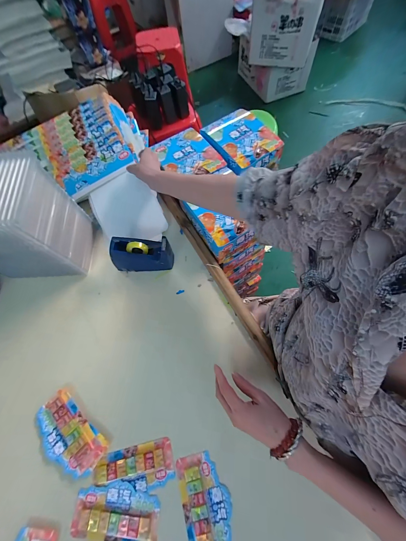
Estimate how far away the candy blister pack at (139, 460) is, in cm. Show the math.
Opposite edges: (93, 481), (173, 459)
True span ≈ 14.7 cm
Span in pixels = √((173 - 93)² + (481 - 459)²) = 83 px
Focal length ≈ 220 px
Depth = focal length × true span / span in pixels = 220 × 14.7 / 83 = 39.0 cm
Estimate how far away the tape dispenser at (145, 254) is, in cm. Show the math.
Opposite edges: (109, 254), (173, 254)
True span ≈ 15.0 cm
Span in pixels = 173 - 109 = 64 px
Depth = focal length × true span / span in pixels = 220 × 15.0 / 64 = 51.6 cm
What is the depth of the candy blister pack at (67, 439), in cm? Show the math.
Opposite edges: (41, 406), (93, 470)
True span ≈ 15.5 cm
Span in pixels = √((93 - 41)² + (470 - 406)²) = 82 px
Depth = focal length × true span / span in pixels = 220 × 15.5 / 82 = 41.6 cm
